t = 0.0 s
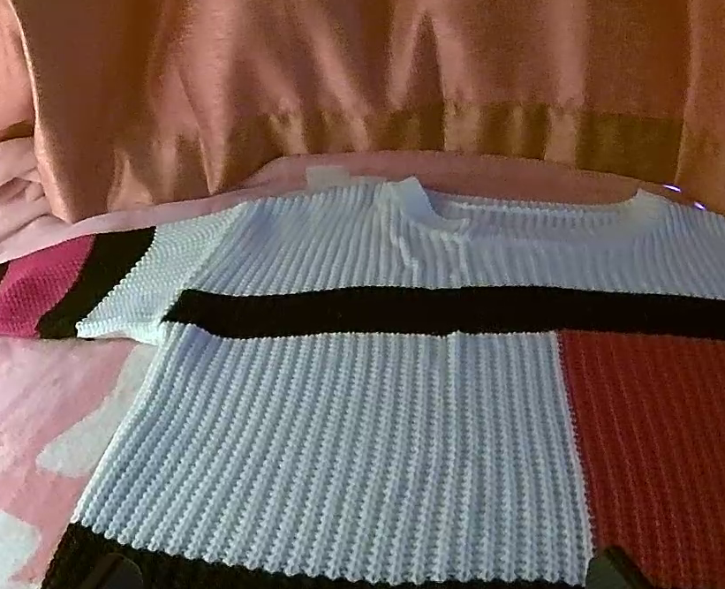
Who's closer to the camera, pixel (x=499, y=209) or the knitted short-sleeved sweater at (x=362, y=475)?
Between pixel (x=499, y=209) and the knitted short-sleeved sweater at (x=362, y=475), the one that comes first in depth is the knitted short-sleeved sweater at (x=362, y=475).

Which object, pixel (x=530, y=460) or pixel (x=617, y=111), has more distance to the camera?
Measured from the camera, the farther of pixel (x=530, y=460) and pixel (x=617, y=111) is pixel (x=617, y=111).

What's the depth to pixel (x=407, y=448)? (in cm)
The distance from the camera to pixel (x=407, y=448) is 23.0cm.

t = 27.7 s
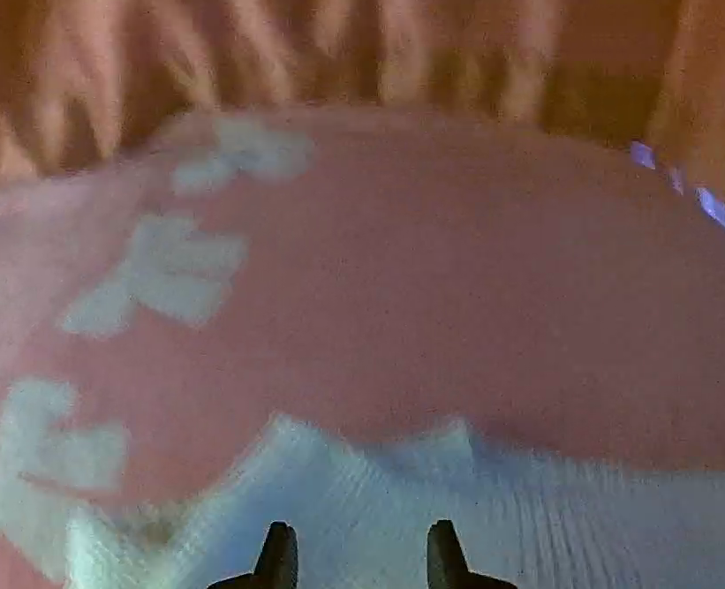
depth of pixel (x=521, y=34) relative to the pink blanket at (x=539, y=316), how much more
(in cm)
Taking the pink blanket at (x=539, y=316) as the reference, pixel (x=521, y=34) is farther away by 8.8cm.

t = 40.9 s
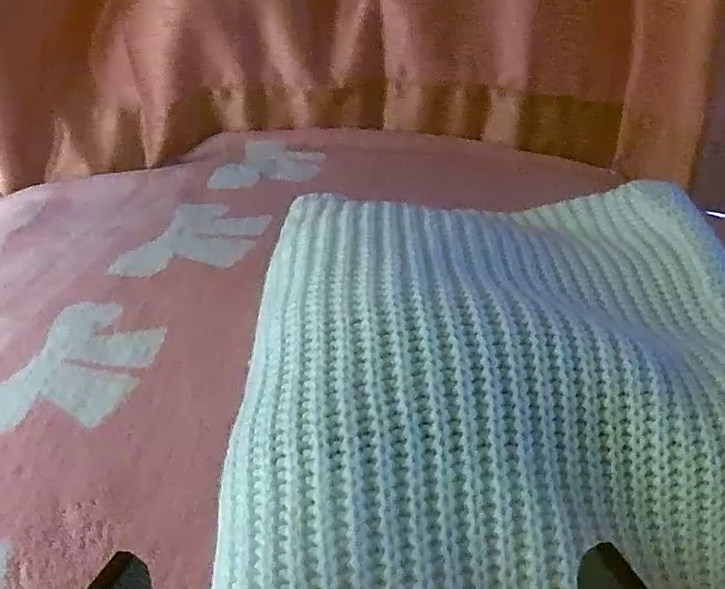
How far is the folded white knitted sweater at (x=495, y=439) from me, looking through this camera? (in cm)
The camera sees the folded white knitted sweater at (x=495, y=439) at a depth of 13.5cm.

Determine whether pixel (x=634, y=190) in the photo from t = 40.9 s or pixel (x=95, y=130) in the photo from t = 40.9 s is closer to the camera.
Of pixel (x=634, y=190) in the photo from t = 40.9 s and pixel (x=95, y=130) in the photo from t = 40.9 s, the shallower in depth is pixel (x=634, y=190) in the photo from t = 40.9 s.

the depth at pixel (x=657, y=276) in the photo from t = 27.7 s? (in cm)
The camera is separated from pixel (x=657, y=276) in the photo from t = 27.7 s by 29.6cm.

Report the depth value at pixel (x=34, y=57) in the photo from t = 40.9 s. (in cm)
Pixel (x=34, y=57) in the photo from t = 40.9 s has a depth from the camera of 37.5cm.

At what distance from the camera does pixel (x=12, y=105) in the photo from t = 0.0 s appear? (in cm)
From the look of it, pixel (x=12, y=105) in the photo from t = 0.0 s is 42.3cm from the camera.

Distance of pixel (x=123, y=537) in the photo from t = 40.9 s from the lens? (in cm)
Pixel (x=123, y=537) in the photo from t = 40.9 s is at a depth of 16.5cm.

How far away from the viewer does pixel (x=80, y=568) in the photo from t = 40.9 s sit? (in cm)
The camera is separated from pixel (x=80, y=568) in the photo from t = 40.9 s by 15.3cm.

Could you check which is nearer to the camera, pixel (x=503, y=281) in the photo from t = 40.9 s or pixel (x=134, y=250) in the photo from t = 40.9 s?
Comparing pixel (x=503, y=281) in the photo from t = 40.9 s and pixel (x=134, y=250) in the photo from t = 40.9 s, the smaller distance from the camera belongs to pixel (x=503, y=281) in the photo from t = 40.9 s.

